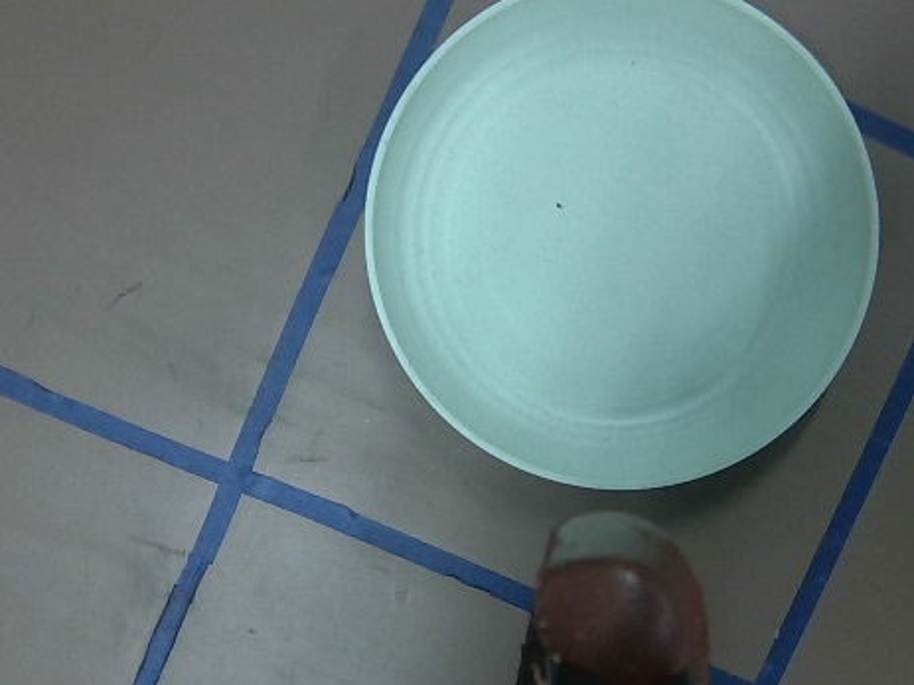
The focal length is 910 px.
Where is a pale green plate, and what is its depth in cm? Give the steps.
Position in the image: (622, 218)
Edges: (366, 229), (877, 229)
Size in pixels = 877 - 366 = 511 px
Actual size ≈ 20.0 cm
Depth = focal length × actual size / size in pixels = 910 × 20.0 / 511 = 35.6 cm
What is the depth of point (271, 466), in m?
0.377
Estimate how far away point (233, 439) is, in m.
0.375
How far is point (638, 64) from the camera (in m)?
0.368
